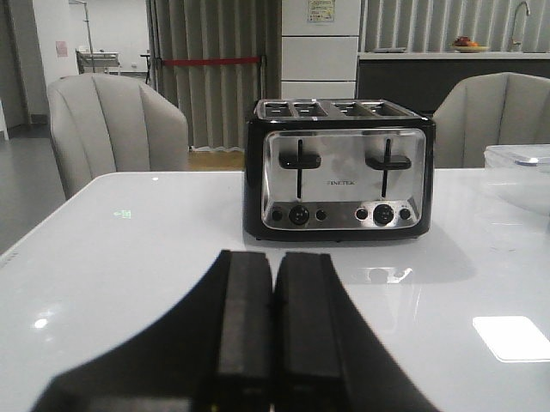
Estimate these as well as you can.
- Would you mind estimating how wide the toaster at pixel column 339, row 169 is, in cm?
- Approximately 24.9 centimeters.
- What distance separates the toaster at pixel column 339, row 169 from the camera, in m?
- Approximately 0.558 meters.
